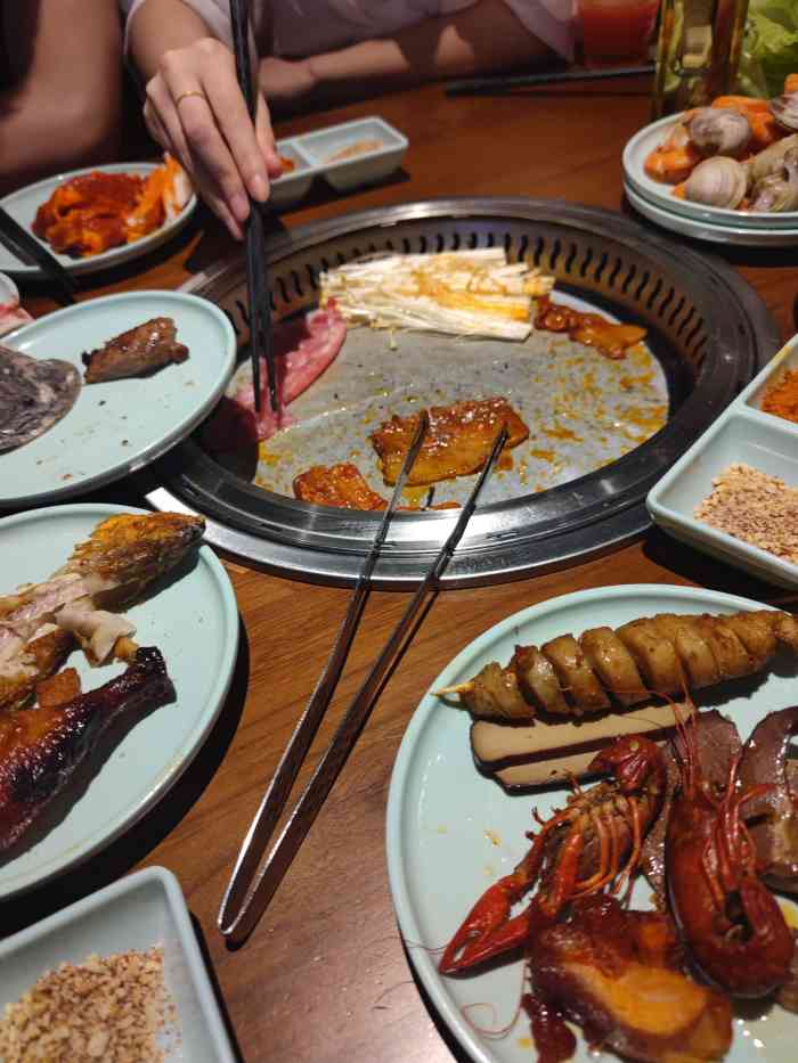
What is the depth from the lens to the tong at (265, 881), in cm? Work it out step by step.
Edge pixels: (505, 428), (229, 947)
Actual size parallel to the image plane ≈ 25.2 cm
Size in pixels = √((505 - 229)² + (947 - 428)²) = 588 px
Focal length ≈ 770 px
Depth = focal length · actual size / size in pixels = 770 · 25.2 / 588 = 33.0 cm
